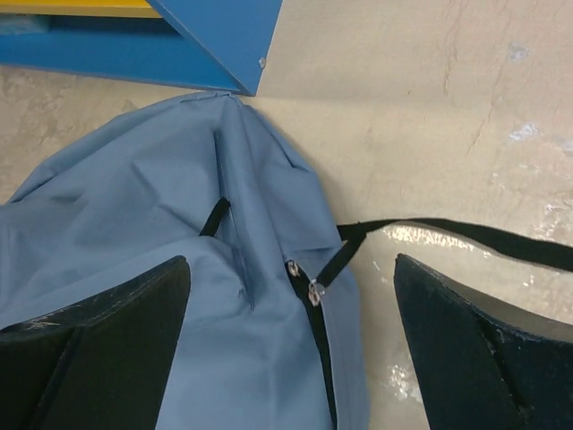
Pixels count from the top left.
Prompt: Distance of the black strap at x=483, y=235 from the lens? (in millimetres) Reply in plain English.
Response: Close to 281 mm.

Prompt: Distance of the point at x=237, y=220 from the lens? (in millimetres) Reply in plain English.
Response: Close to 269 mm.

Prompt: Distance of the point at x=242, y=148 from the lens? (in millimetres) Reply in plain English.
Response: Close to 293 mm.

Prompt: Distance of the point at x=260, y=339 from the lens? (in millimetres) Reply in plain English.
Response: Close to 227 mm.

